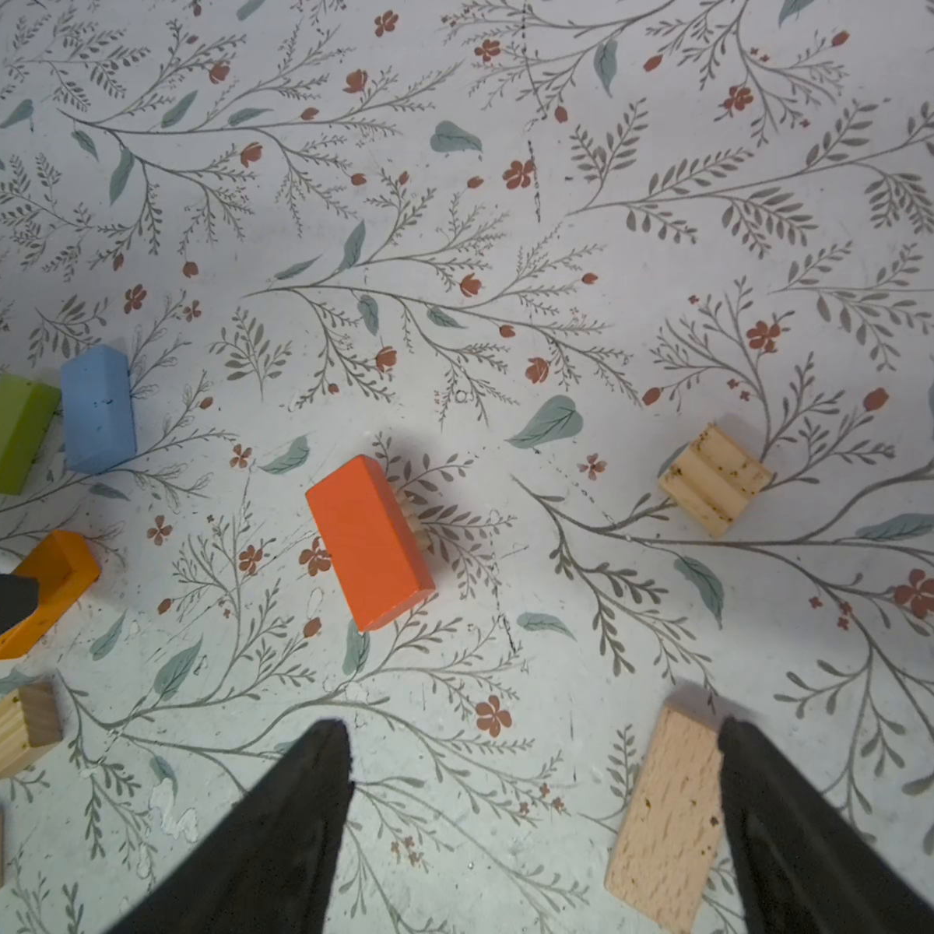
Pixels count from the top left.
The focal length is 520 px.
### Would choosing the flat tan block at column 667, row 816 be an error if the request was for whichever of the flat tan block at column 667, row 816 and the red-orange block at column 370, row 542 is further right in the image?
No

### If things can only be pushed leftward in the camera's view, which of the flat tan block at column 667, row 816 or the red-orange block at column 370, row 542 should be pushed to widen the gap between them?
The red-orange block

